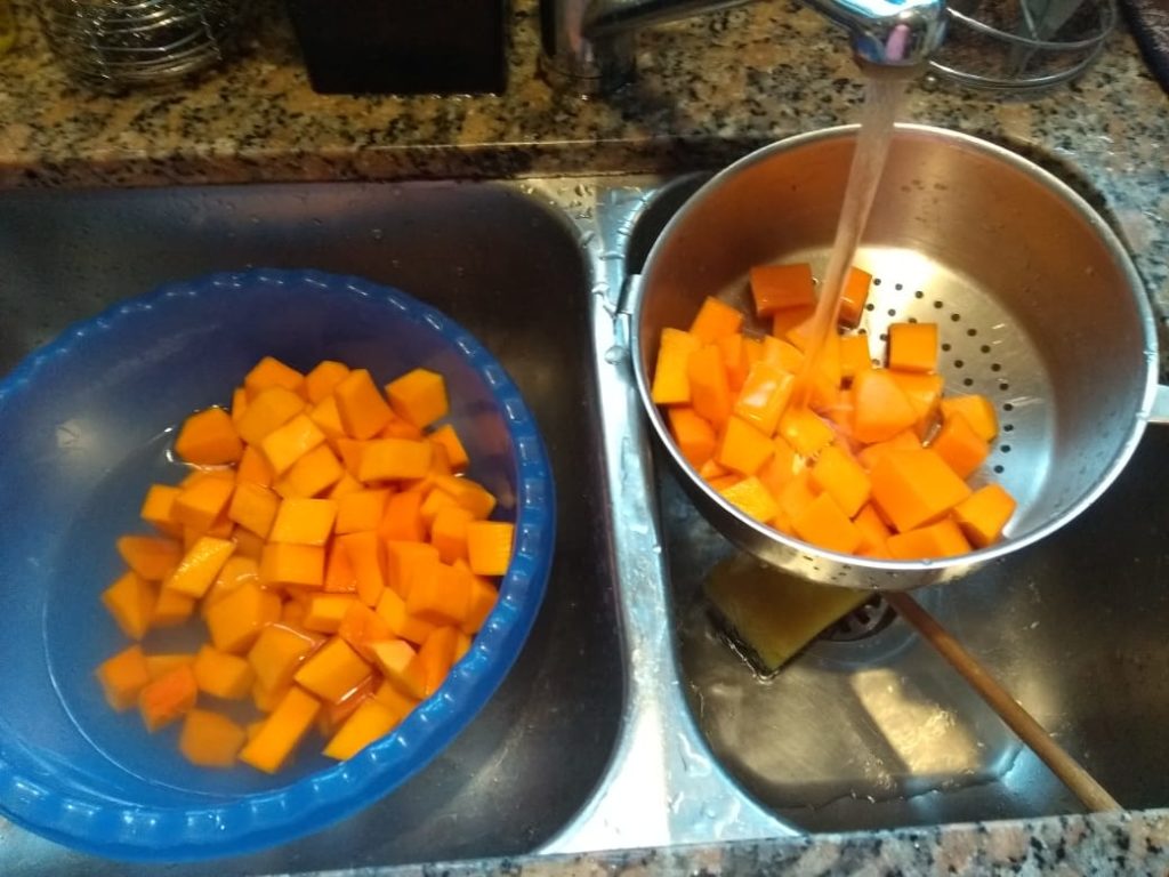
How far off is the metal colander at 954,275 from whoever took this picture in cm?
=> 83
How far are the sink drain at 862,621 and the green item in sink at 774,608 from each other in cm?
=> 7
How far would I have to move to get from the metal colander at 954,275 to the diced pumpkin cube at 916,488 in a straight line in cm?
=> 15
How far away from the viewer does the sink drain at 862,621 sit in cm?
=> 85
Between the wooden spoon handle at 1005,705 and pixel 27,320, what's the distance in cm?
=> 57
